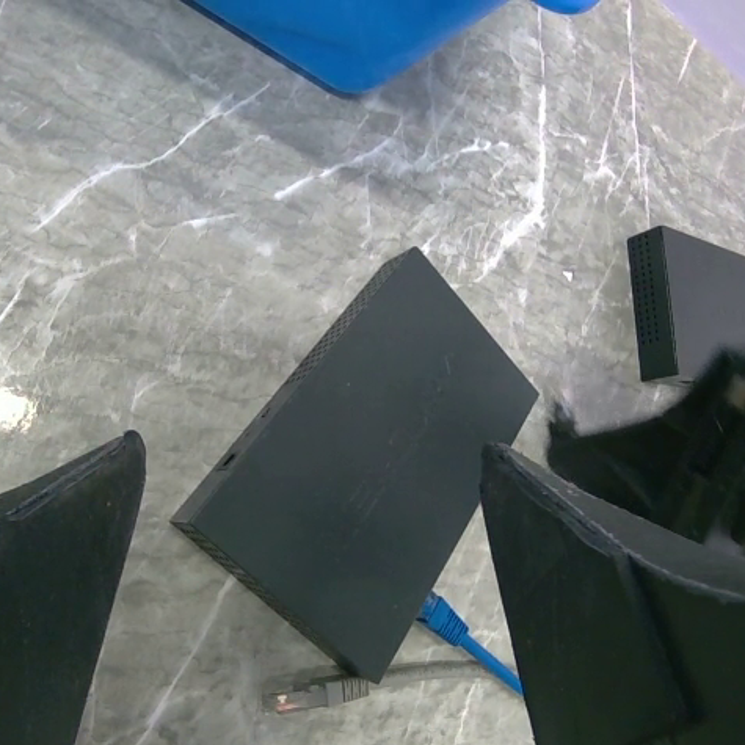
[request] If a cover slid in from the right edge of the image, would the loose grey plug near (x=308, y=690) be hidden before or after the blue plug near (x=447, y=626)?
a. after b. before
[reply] a
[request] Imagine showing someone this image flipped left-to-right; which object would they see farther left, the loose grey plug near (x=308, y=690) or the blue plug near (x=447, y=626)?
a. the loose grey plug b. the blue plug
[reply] b
